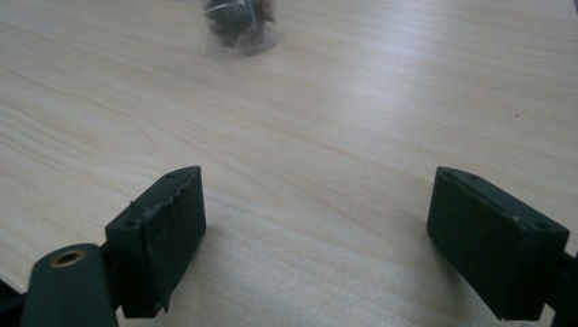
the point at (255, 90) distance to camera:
6.1 in.
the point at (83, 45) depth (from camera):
7.3 in.
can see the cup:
Y.
